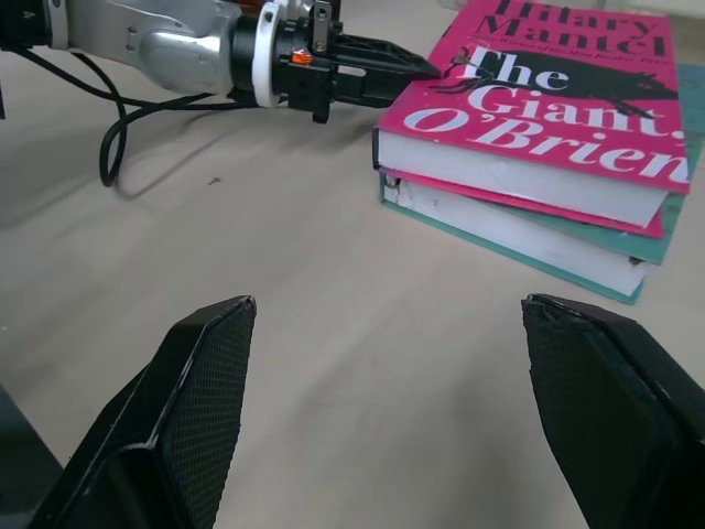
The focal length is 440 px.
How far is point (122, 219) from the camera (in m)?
0.304
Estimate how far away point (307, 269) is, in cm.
26.2
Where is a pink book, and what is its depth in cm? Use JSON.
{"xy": [552, 112], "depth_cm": 25.5}
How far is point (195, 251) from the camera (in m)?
0.278
